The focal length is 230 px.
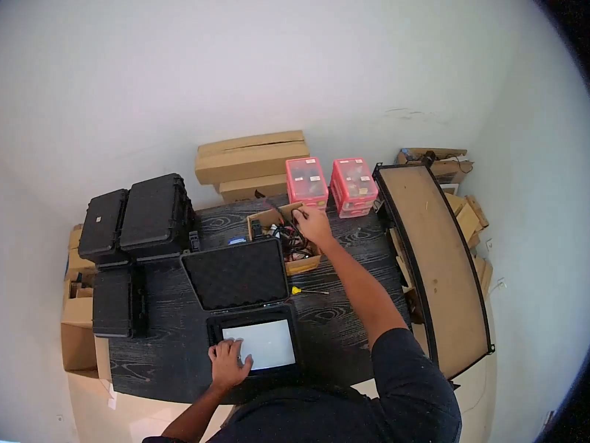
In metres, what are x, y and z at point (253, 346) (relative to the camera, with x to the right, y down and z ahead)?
(-0.115, 0.381, 0.606)

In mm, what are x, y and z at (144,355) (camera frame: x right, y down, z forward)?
(-528, 496, 578)

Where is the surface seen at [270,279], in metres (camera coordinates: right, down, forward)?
(-0.066, 0.162, 0.615)

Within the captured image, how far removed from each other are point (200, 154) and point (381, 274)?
1.02m

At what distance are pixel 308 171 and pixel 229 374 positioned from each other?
2.464ft

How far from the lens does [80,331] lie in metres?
0.71

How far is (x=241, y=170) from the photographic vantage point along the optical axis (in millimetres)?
1058

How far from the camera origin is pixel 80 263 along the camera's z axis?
1.12 meters

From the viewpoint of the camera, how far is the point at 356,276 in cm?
49.7

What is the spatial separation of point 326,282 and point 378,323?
1.263ft

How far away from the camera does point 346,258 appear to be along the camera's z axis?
52.9cm

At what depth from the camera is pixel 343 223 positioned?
2.925 feet

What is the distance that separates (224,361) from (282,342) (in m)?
0.18

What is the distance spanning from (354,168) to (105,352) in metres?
1.28

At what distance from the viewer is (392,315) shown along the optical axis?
40.9cm

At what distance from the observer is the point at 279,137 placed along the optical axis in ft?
3.69

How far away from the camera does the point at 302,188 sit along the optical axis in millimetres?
790

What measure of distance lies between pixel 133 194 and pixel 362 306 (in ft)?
2.63
